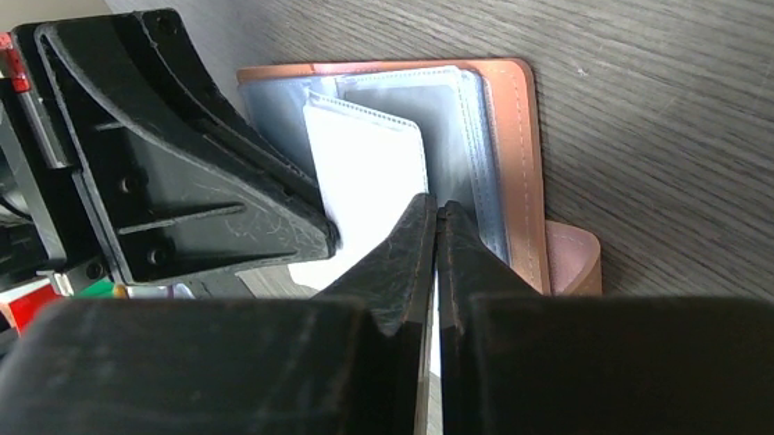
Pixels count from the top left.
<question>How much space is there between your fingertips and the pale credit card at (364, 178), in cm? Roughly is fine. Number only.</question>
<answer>4</answer>
